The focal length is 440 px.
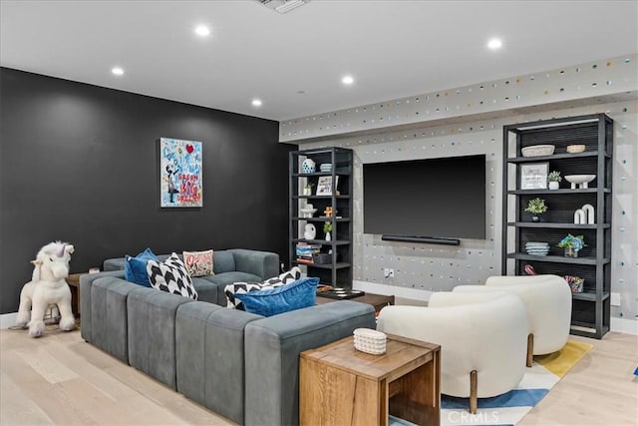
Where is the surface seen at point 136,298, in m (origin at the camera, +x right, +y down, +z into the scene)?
(-1.30, 0.61, 3.11)

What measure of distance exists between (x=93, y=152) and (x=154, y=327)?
2.91m

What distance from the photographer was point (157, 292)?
3045 mm

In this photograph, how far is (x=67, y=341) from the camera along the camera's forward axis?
393 centimetres

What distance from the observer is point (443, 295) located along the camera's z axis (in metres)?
2.95

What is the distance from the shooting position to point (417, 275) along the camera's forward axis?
230 inches

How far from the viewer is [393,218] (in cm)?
597

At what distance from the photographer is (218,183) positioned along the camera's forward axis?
619 centimetres

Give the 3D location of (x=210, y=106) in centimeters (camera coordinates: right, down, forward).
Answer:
(-148, -146, 600)

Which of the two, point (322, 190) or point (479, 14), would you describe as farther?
point (322, 190)

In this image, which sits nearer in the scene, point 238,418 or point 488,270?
point 238,418

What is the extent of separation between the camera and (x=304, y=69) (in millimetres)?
4402

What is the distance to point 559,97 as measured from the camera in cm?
431

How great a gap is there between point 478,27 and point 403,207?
2845 millimetres

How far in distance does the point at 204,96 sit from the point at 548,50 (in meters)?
3.79

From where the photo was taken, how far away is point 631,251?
427 centimetres

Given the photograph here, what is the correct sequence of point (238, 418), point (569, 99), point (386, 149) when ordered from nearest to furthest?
point (238, 418)
point (569, 99)
point (386, 149)

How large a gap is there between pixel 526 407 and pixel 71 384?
298 cm

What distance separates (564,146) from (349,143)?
2.93 metres

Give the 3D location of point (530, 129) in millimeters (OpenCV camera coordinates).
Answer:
(2285, -903, 4738)

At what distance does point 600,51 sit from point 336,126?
3.29m

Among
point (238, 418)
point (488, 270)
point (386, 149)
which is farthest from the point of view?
point (386, 149)

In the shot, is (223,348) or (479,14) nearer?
(223,348)
